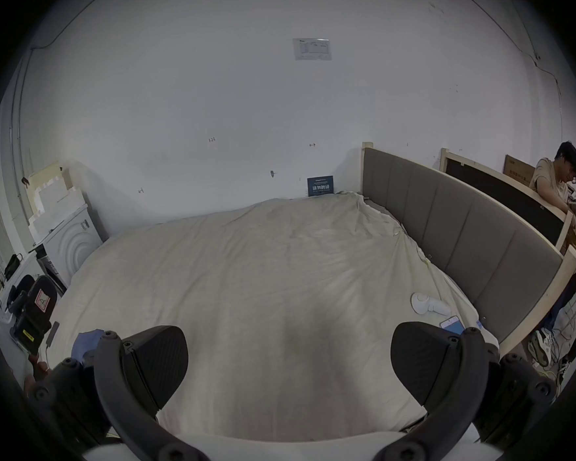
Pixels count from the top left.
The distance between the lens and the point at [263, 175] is 116.3 centimetres.
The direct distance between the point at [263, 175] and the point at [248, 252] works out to 60.7 centimetres.
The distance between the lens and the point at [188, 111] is 88.9 centimetres.
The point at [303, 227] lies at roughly 86.8 centimetres from the camera.
